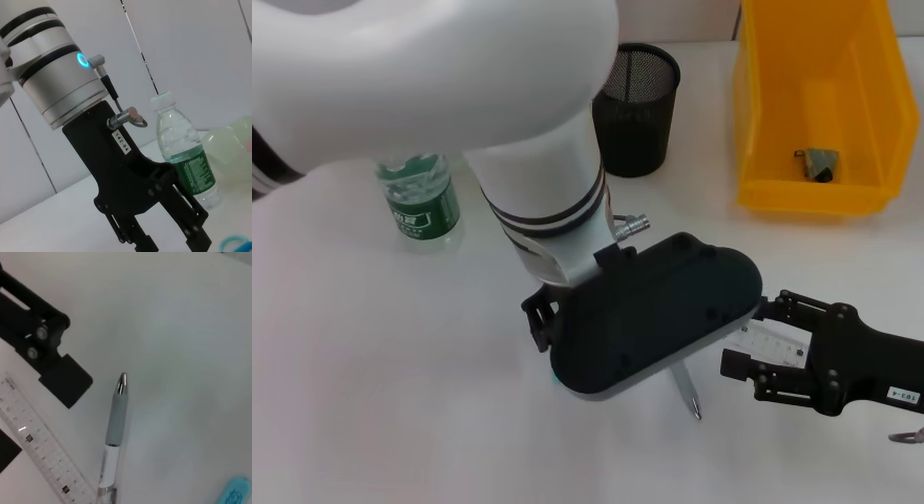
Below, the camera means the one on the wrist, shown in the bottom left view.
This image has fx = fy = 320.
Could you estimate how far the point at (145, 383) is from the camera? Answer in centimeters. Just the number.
25

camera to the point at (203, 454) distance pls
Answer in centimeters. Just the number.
24

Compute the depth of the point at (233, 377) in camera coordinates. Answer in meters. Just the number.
0.24

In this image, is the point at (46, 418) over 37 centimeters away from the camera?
No.

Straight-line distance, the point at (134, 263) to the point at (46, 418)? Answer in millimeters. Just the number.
141

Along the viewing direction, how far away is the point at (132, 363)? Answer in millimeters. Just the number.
248

